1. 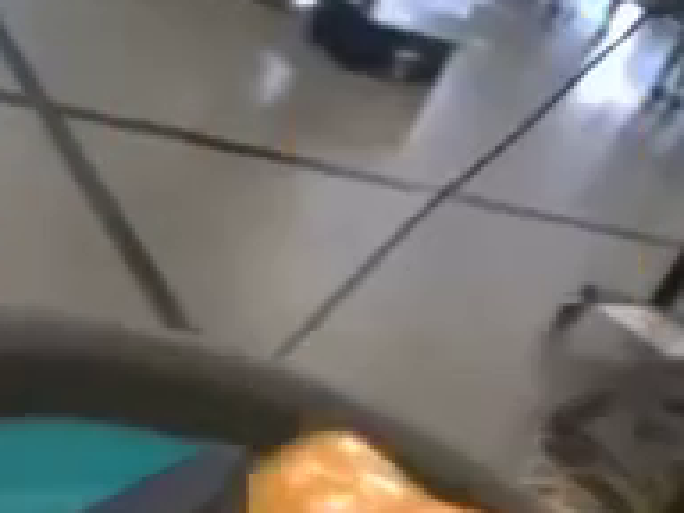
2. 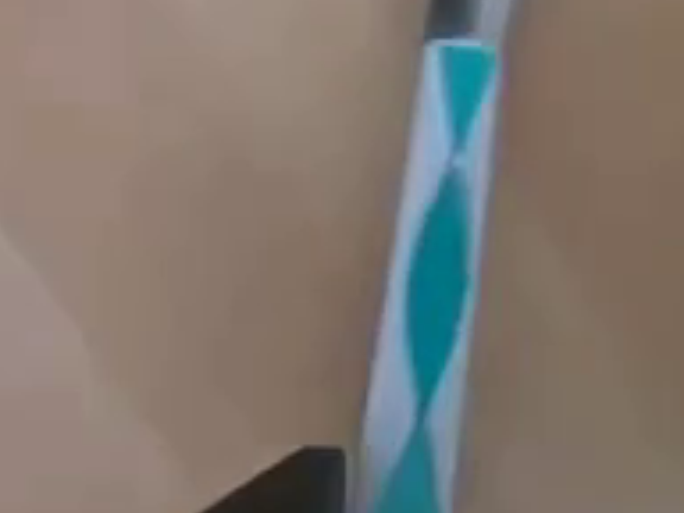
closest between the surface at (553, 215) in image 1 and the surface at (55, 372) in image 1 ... The surface at (55, 372) in image 1
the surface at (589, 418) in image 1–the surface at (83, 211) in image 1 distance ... 1.26 m
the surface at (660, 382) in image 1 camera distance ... 2.81 m
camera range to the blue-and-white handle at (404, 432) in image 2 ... 0.11 m
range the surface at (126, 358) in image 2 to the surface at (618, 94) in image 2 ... 0.06 m
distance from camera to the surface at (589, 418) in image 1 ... 2.75 m
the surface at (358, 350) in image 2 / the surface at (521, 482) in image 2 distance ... 0.02 m
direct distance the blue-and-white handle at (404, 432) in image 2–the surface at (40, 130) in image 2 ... 0.05 m
